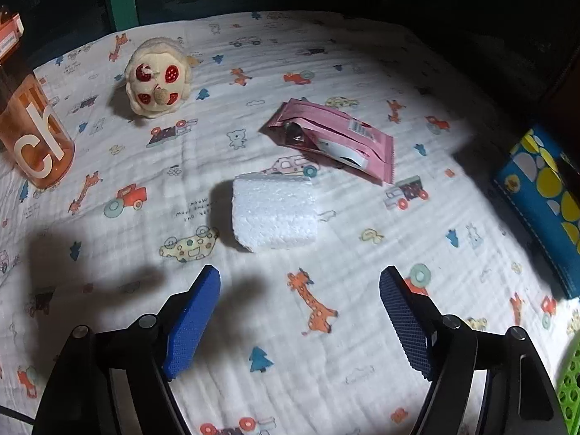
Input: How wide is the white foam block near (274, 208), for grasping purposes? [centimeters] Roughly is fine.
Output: 6 centimeters
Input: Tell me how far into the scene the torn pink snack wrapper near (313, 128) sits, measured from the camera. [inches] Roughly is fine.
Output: 9 inches
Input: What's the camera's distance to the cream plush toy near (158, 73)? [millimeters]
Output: 200 millimeters
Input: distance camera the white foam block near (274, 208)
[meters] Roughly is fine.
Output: 0.18 meters
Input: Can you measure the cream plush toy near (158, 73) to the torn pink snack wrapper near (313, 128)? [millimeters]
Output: 164 millimeters
